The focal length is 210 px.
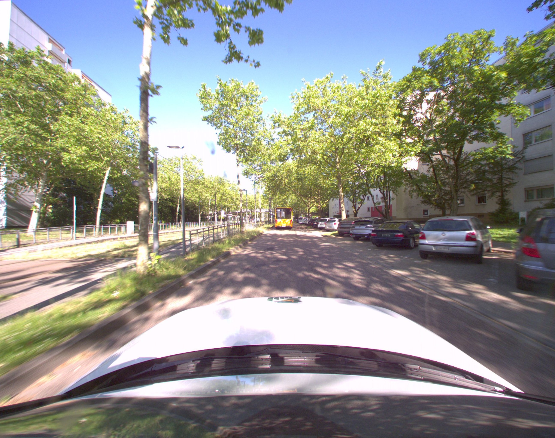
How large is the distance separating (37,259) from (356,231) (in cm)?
1545

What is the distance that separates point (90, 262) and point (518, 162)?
35752 mm

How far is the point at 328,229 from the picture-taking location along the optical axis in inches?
946

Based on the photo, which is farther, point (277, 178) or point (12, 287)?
point (277, 178)

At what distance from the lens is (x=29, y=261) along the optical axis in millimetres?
8178

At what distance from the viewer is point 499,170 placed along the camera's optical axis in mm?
20786

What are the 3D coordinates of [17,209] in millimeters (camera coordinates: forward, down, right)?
(37089, -1536, -47072)

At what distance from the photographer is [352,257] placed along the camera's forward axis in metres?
7.97

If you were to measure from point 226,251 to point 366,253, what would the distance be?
5890 mm

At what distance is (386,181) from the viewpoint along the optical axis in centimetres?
2440

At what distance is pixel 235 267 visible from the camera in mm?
6560

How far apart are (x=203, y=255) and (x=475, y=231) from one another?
9.04m

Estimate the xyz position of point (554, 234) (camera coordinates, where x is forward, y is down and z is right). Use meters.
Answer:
(3.65, 0.30, 4.81)

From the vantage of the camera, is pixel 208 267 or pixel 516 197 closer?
pixel 208 267

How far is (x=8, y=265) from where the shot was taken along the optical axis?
7.39 m

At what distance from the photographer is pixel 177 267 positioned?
5.76 meters

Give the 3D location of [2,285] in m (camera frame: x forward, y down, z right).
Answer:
(4.95, 1.59, -6.66)

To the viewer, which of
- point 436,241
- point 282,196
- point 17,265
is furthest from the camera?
point 282,196

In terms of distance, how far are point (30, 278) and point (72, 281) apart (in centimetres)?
180

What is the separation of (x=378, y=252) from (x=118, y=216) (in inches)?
2154

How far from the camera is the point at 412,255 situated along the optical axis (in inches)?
308

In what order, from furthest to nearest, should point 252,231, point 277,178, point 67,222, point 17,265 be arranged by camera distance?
point 67,222, point 277,178, point 252,231, point 17,265

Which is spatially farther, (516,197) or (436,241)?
(516,197)
